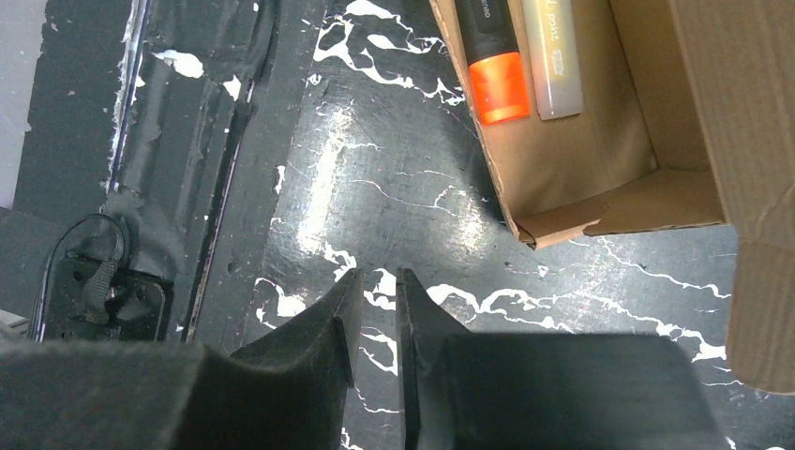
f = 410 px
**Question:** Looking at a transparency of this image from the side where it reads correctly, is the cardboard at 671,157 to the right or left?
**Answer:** Right

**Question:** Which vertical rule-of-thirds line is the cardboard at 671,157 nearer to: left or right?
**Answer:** Right

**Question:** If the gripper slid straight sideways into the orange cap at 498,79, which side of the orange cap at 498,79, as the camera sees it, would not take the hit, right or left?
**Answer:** Right

